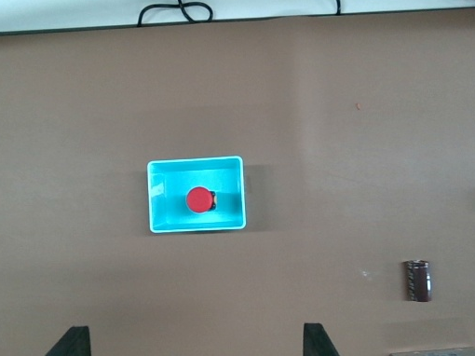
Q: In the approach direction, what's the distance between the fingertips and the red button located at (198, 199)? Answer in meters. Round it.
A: 0.37 m
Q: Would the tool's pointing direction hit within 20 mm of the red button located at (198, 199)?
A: nope
